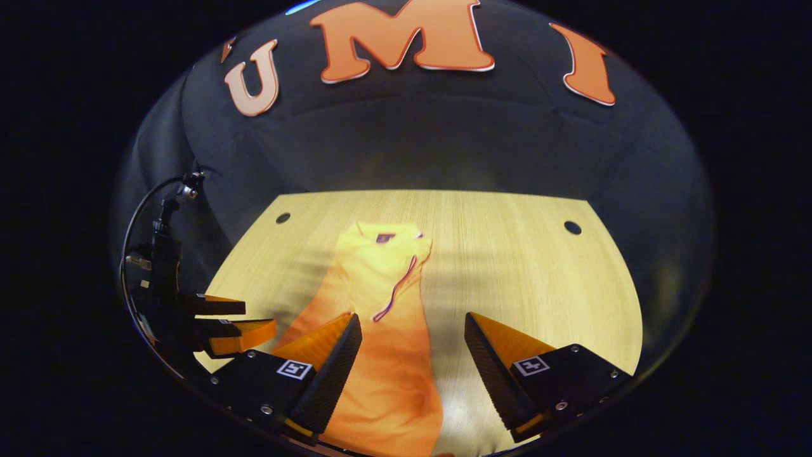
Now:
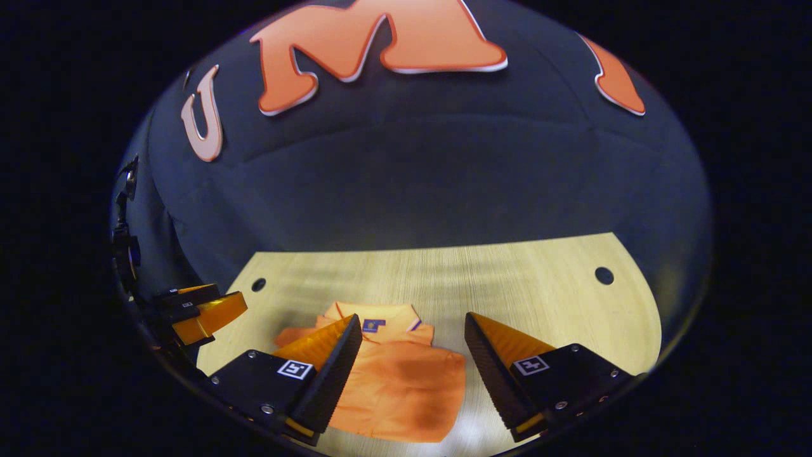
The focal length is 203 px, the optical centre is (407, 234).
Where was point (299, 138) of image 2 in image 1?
[347, 100]
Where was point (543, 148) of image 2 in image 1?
[517, 122]
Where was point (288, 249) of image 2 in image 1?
[313, 191]
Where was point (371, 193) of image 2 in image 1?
[394, 143]
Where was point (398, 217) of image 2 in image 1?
[410, 163]
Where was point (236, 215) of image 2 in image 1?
[270, 161]
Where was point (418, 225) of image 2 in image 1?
[424, 170]
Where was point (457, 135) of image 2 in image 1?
[457, 109]
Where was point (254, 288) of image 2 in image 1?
[278, 221]
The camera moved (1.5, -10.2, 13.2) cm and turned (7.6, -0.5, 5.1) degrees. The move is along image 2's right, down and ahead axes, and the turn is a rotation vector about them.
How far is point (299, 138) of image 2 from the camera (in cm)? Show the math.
Match in image 1: (347, 100)
Lens distortion: too large to triangulate
Depth: about 26.1 cm
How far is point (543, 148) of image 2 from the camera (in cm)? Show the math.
Match in image 1: (517, 122)
Lens distortion: too large to triangulate
Depth: about 22.3 cm
